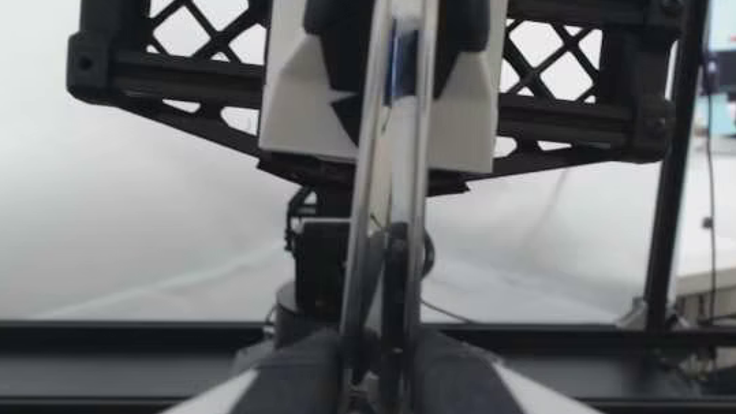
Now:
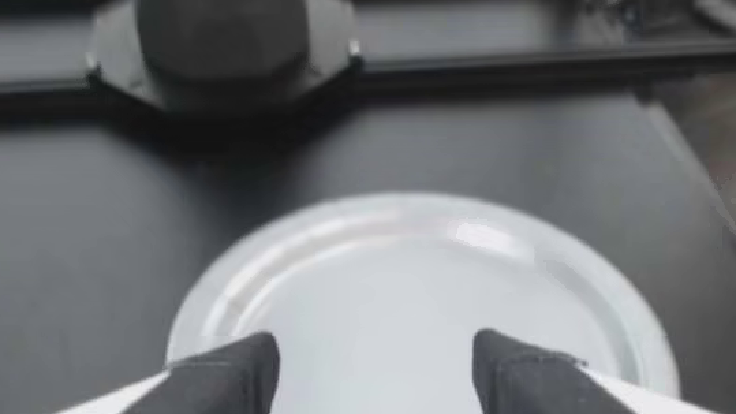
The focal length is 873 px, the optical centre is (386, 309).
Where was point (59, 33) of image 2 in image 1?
[203, 365]
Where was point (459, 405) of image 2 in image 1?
out of view
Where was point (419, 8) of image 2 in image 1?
[514, 361]
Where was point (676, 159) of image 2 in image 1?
out of view
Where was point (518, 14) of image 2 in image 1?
[602, 369]
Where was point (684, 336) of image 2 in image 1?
out of view
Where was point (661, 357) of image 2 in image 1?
out of view
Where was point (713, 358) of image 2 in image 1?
out of view
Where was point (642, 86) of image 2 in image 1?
out of view
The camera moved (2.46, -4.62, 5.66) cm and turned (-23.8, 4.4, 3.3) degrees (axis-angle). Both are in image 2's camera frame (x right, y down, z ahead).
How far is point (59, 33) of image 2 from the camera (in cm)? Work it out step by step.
In image 1: (203, 365)
Lens distortion: small
Without the rotation = (203, 365) rotated by (23.8, -4.4, -3.3) degrees = (110, 0)
Shift in x = 110 − 59 = 51 px
Pixels from centre = 110 − 386 = -276 px
Depth = (focal length × move right − pixels from centre × move ahead) ÷ shift = (873 × 2.46 − (-276) × 5.66) ÷ 51 = (2147.58 − (-1562.16)) ÷ 51 = 3709.74 ÷ 51 = 72.7 cm
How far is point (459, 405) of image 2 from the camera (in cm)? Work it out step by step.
In image 1: out of view, so can't triangulate
Estimated depth ≈ 44.1 cm
